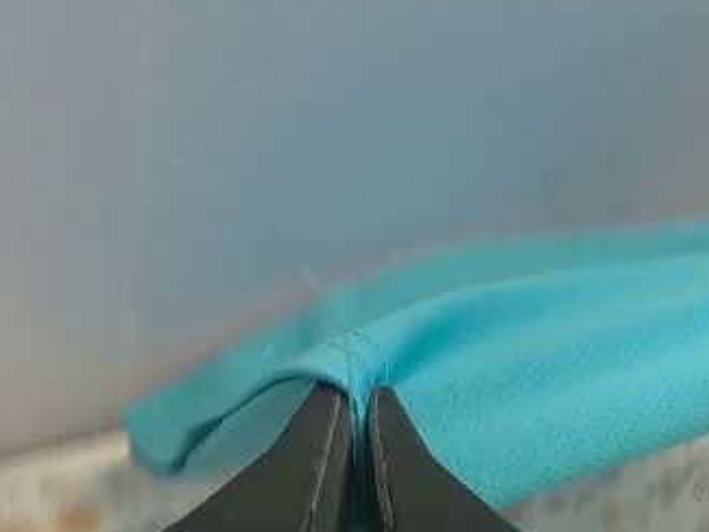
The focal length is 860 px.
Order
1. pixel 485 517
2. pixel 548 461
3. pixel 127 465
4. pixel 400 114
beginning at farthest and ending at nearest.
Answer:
pixel 127 465, pixel 400 114, pixel 548 461, pixel 485 517

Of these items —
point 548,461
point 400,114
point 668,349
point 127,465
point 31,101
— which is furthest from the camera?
point 127,465

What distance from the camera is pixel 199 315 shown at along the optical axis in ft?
1.799

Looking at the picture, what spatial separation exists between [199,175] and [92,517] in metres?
0.234

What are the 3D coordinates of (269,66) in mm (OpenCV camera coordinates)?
(-42, -98, 424)

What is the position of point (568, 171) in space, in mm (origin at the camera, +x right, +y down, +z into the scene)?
(149, -66, 599)

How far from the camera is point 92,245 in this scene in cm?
46.4

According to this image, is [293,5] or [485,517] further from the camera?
[293,5]

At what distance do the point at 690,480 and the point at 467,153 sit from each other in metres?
0.329

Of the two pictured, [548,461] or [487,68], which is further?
[487,68]

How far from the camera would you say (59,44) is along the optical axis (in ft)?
1.209

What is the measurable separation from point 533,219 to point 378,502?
21.80 inches

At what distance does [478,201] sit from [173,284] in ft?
0.693

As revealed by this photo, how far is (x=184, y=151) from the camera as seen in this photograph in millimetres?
442

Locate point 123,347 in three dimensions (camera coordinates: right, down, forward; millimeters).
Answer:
(-146, 52, 541)

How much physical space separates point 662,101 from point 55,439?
1.554 feet

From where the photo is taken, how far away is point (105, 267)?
1.580ft

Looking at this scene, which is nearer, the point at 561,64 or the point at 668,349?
the point at 668,349

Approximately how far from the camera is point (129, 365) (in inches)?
21.95

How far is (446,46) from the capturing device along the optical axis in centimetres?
46.2

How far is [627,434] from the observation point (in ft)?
0.521

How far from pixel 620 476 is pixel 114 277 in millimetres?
406

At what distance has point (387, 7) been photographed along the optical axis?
0.427 m
